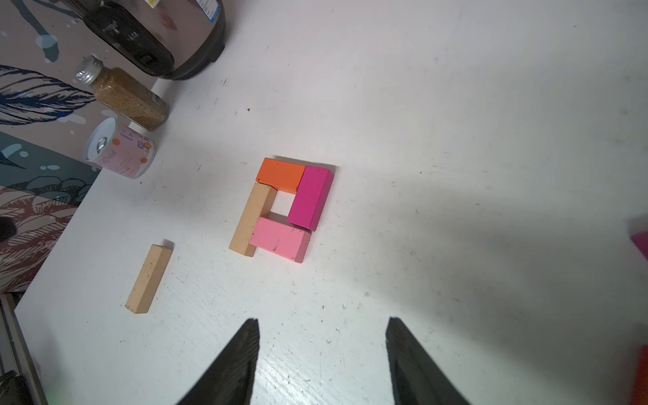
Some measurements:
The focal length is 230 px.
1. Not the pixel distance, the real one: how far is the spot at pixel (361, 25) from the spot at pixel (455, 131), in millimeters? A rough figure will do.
Close to 197 mm.
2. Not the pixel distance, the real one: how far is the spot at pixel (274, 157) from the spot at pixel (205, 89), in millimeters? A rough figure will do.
Close to 232 mm.
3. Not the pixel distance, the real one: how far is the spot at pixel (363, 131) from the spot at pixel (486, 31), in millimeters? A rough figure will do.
Close to 153 mm.
